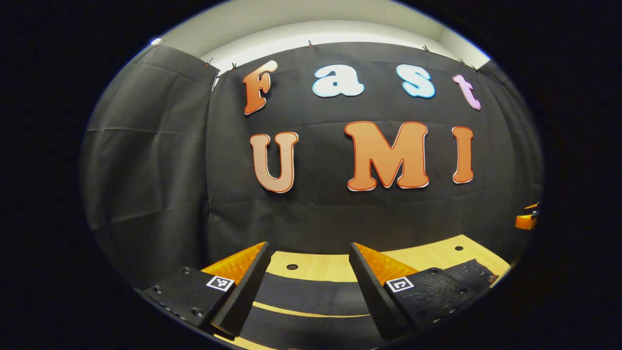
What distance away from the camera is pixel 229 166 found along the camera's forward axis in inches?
32.76

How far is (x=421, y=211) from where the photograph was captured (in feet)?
1.985

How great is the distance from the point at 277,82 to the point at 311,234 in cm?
96.9

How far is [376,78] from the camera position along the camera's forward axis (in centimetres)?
57.8

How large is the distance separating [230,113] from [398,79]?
1019 mm

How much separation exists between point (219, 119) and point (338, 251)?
1147mm

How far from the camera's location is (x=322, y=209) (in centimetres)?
72.7

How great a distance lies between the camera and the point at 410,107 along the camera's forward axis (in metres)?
0.545

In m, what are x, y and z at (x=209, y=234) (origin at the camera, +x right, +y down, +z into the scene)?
(-0.640, 0.397, 0.775)

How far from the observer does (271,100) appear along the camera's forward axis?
742 mm

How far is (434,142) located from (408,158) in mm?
169

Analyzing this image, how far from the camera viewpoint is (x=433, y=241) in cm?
61.0

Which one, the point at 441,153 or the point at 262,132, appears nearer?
the point at 441,153

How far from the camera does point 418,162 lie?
1.875 feet

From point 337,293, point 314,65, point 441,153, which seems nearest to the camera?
point 337,293

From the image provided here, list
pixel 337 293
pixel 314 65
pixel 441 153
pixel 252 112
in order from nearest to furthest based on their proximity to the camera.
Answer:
pixel 337 293 < pixel 441 153 < pixel 314 65 < pixel 252 112

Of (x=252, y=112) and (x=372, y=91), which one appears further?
(x=252, y=112)

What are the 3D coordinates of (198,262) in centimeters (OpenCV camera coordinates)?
(-69.2, 58.6, 63.1)

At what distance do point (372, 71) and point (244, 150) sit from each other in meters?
0.890

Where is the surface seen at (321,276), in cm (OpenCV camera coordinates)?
(4.9, 47.9, 54.6)

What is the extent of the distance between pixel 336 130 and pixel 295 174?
0.297 meters

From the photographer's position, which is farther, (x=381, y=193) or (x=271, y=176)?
(x=271, y=176)

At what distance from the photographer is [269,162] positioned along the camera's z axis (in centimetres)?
79.3
